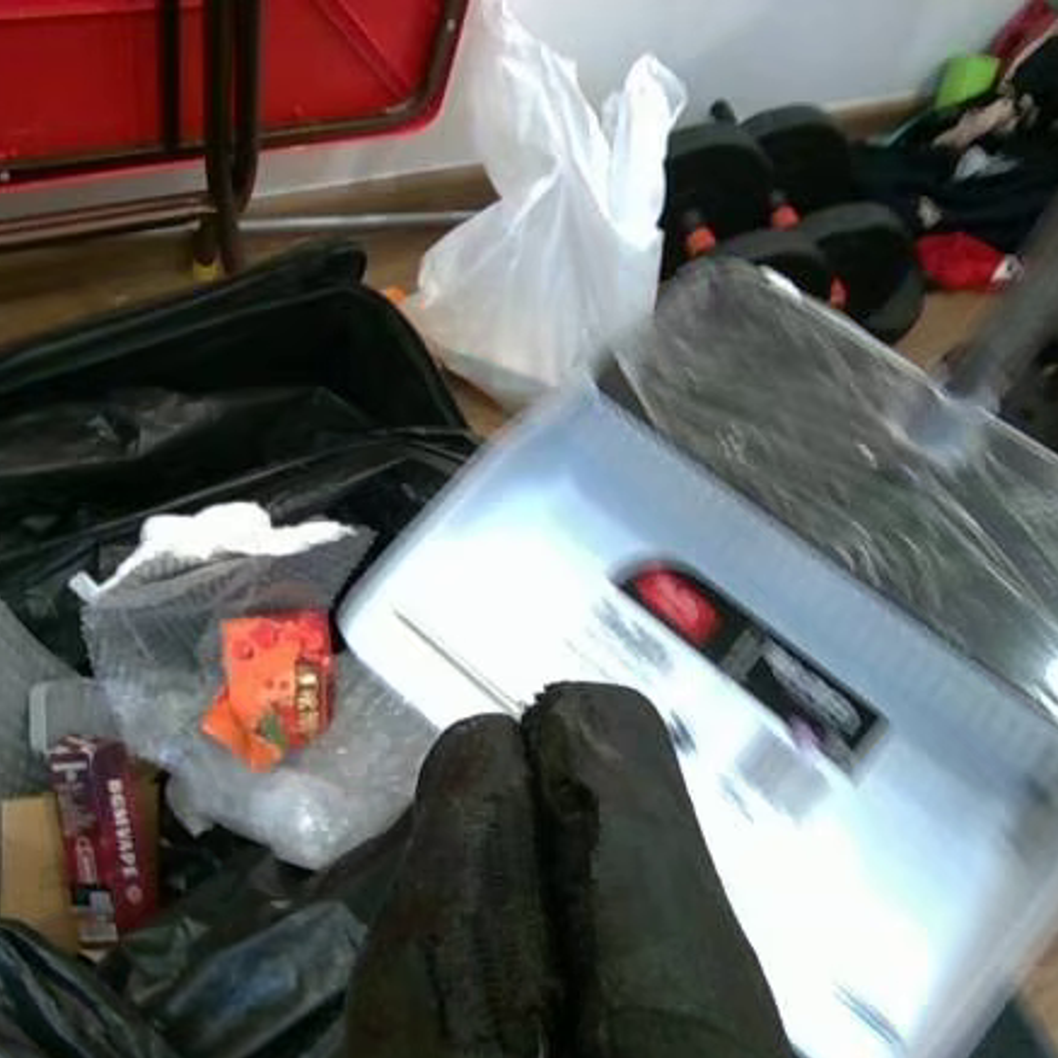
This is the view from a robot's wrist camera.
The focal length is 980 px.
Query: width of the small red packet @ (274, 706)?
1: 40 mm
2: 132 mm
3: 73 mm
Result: 3
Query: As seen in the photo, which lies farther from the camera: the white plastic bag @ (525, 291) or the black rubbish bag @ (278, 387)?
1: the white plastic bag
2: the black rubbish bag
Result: 1
